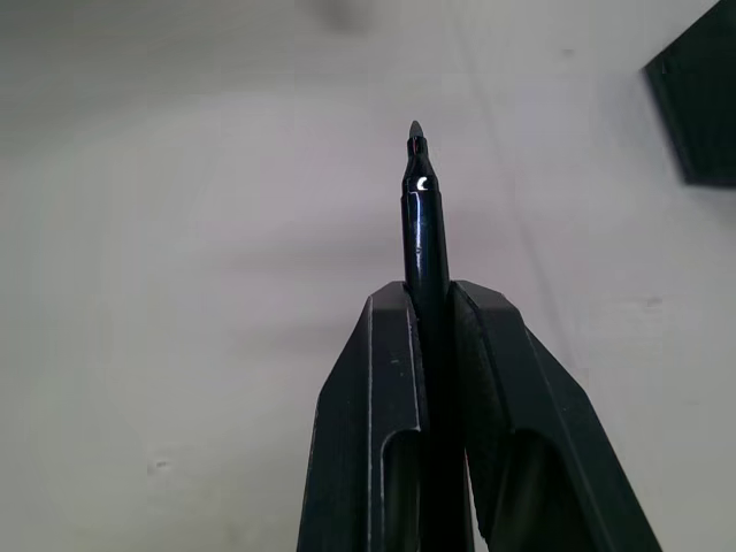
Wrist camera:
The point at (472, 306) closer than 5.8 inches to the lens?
Yep.

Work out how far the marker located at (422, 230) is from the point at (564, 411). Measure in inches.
About 1.8 inches.

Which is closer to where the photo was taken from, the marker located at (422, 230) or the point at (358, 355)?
The point at (358, 355).

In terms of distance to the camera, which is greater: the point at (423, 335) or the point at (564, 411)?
The point at (423, 335).

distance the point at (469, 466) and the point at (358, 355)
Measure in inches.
About 1.0 inches.

